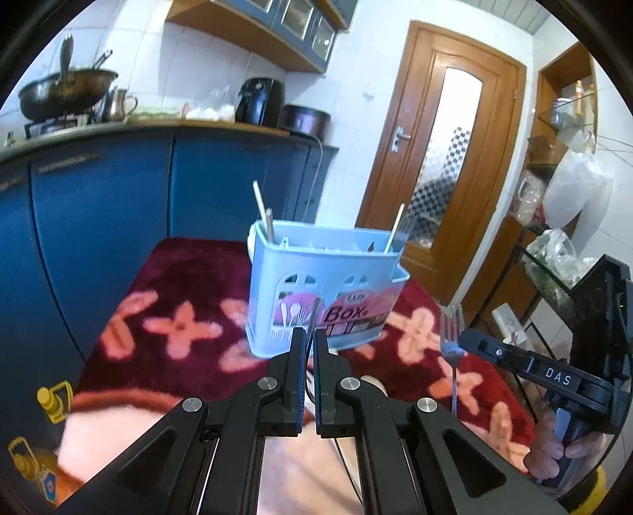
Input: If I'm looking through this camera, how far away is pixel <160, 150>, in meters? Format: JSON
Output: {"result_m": 0.457}
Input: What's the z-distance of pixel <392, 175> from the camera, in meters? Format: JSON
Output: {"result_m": 1.433}
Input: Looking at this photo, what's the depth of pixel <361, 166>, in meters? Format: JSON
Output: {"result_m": 1.490}
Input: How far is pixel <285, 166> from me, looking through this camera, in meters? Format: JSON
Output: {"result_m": 1.056}
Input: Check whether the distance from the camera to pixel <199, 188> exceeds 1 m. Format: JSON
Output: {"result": false}
